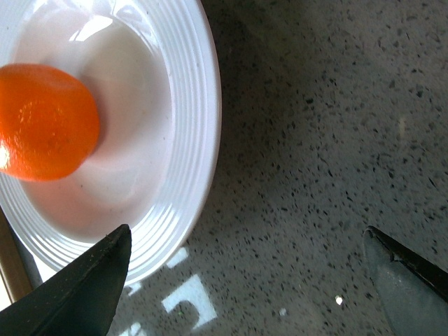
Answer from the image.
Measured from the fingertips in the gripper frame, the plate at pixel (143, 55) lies 5.8 cm left, 4.6 cm up and 11.0 cm forward.
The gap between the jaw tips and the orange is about 13.0 cm.
